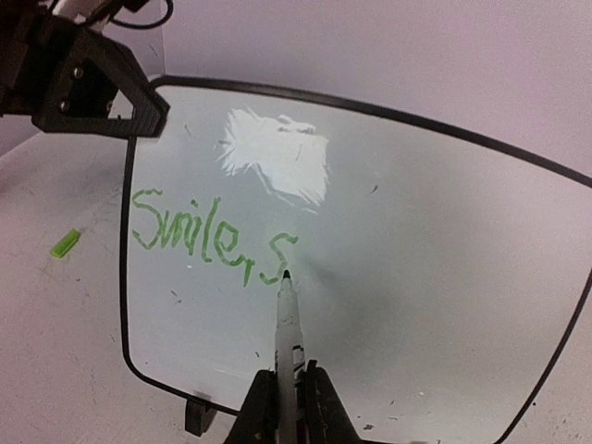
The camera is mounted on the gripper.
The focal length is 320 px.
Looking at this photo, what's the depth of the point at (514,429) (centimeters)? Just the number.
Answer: 19.8
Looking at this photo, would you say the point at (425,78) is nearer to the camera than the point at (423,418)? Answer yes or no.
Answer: no
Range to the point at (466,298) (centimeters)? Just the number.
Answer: 15.1
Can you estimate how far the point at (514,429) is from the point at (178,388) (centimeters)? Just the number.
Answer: 29.4
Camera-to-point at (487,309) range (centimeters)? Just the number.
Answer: 15.0
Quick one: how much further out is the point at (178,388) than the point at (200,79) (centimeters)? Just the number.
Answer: 4.5
